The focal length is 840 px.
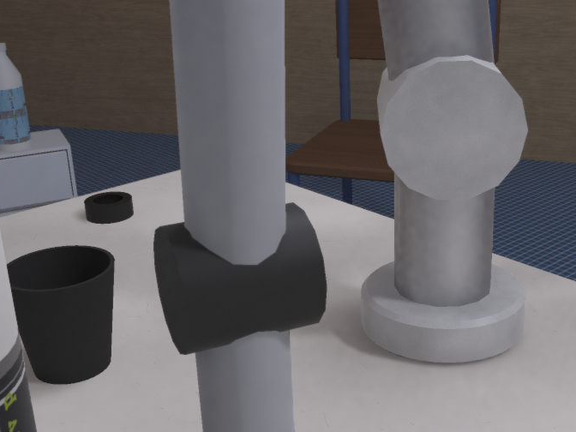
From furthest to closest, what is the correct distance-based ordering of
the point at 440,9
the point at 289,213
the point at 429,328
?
the point at 429,328 > the point at 440,9 > the point at 289,213

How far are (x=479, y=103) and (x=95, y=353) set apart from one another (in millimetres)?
319

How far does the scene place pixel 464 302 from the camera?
23.91 inches

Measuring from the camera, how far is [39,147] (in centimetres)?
174.0

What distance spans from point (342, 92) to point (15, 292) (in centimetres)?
173.0

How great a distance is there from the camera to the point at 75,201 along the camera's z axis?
38.30 inches

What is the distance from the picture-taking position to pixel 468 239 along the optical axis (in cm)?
59.1

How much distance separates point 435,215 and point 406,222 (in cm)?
2.5

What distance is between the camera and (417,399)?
1.834 ft

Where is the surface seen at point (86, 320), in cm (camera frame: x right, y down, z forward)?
(-13.9, 7.2, 58.4)

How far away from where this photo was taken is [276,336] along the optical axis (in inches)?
13.81

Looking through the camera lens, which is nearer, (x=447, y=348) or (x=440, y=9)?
(x=440, y=9)

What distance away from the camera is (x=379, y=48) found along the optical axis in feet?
7.08

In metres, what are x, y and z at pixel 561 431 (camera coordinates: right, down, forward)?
(0.171, 0.135, 0.518)

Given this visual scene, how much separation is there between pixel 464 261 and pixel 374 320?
81 millimetres

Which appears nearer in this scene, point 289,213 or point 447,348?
point 289,213

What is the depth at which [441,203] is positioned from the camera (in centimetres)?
58.0
